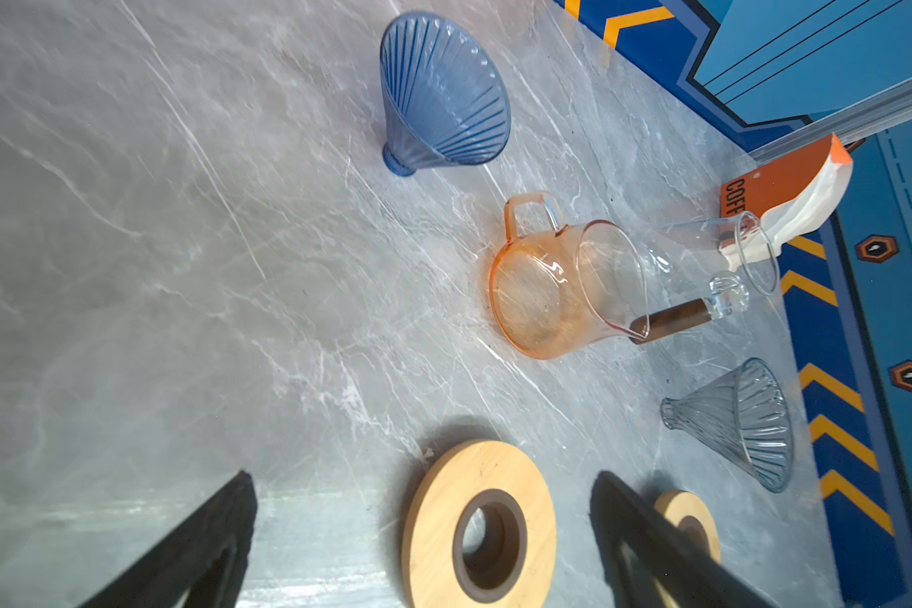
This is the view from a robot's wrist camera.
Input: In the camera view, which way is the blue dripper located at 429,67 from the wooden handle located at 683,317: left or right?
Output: Left.
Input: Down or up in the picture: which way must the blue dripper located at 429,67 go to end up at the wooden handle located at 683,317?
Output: Down.
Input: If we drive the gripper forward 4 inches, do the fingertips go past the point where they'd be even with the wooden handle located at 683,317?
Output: Nope.
